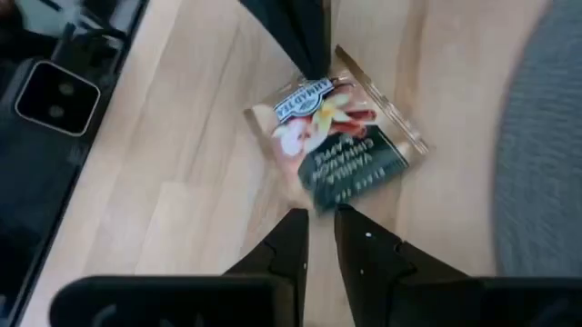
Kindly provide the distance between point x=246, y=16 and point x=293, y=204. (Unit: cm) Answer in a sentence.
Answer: distance from point x=246, y=16 to point x=293, y=204 is roughly 13.2cm
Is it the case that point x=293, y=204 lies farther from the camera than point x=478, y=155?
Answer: Yep
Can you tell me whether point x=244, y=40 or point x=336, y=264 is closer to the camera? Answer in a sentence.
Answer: Weighing point x=244, y=40 against point x=336, y=264 for camera distance, the nearer is point x=336, y=264.
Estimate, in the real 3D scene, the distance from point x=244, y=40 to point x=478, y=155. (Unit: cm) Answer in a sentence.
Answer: The vector from point x=244, y=40 to point x=478, y=155 has a length of 14.7cm.
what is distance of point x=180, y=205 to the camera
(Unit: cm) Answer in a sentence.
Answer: The camera is separated from point x=180, y=205 by 16.9cm.
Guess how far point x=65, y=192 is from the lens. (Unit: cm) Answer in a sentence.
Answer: The z-distance from the camera to point x=65, y=192 is 22.0cm.
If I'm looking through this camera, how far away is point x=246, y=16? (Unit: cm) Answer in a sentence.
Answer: Point x=246, y=16 has a depth from the camera of 19.4cm.
